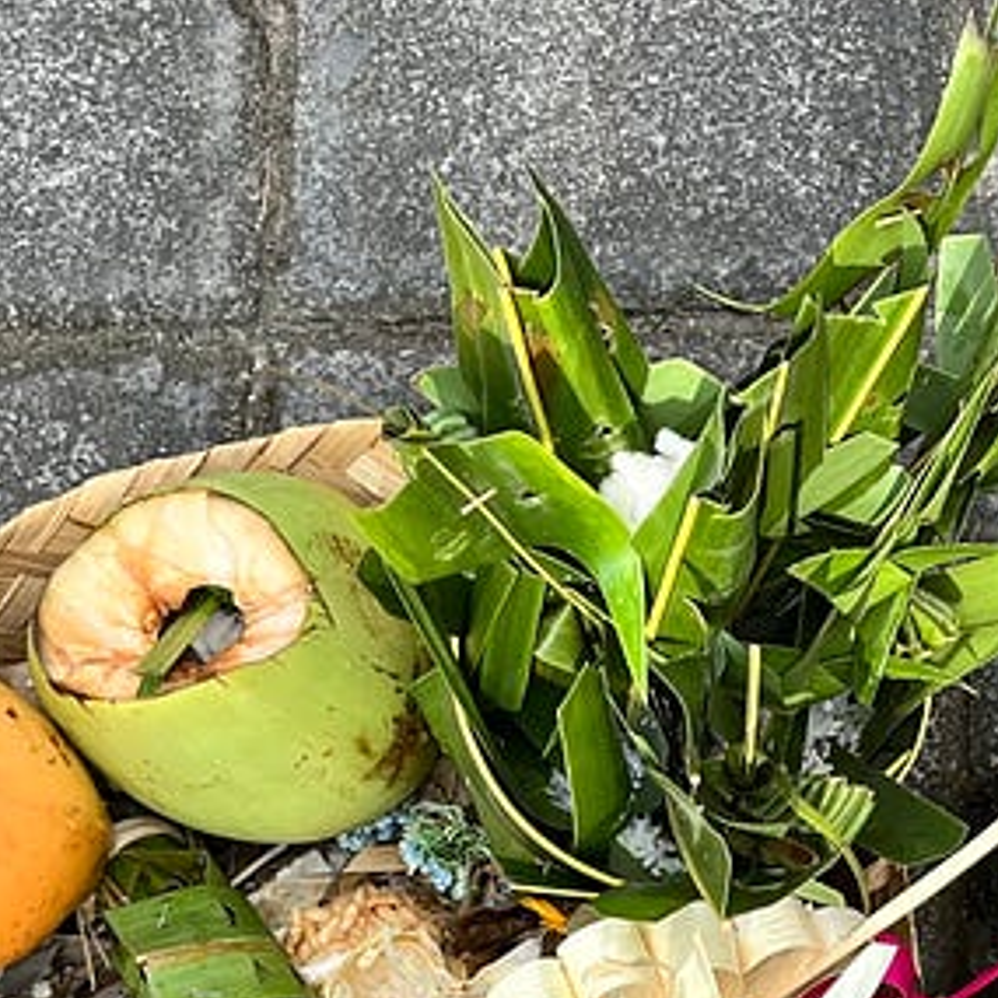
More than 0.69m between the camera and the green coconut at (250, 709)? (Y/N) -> Y.
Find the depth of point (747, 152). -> 1.54m.
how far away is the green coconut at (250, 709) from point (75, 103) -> 0.46m.
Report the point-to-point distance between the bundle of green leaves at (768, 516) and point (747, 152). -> 0.43m.
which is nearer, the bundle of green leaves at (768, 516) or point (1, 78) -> The bundle of green leaves at (768, 516).
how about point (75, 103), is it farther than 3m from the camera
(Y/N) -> N.
